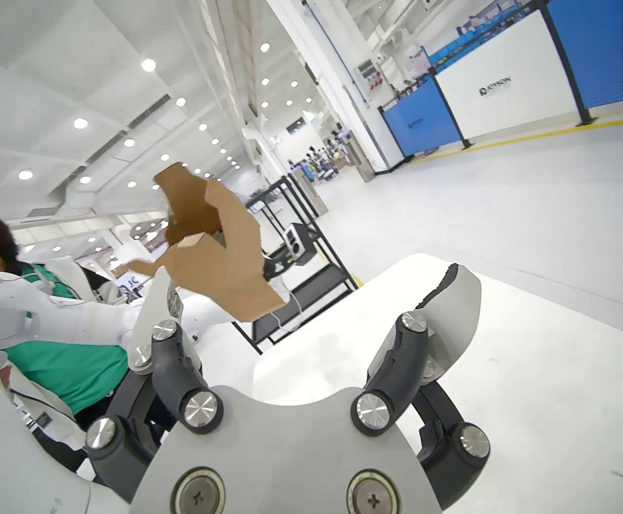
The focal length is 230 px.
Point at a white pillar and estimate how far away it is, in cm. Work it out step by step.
Pixel: (334, 66)
Opposite edges: (321, 88), (374, 56)
Size in pixels = sqrt((374 - 321)^2 + (88 - 56)^2) = 62 px
Real size ≈ 103.0 cm
Distance = focal length * real size / size in pixels = 230 * 103.0 / 62 = 382.1 cm
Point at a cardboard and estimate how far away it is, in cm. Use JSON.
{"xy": [204, 266], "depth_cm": 26.6}
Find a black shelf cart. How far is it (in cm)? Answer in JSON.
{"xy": [334, 275], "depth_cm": 153.6}
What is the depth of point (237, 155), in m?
6.33
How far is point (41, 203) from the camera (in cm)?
384.0
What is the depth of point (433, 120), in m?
3.23
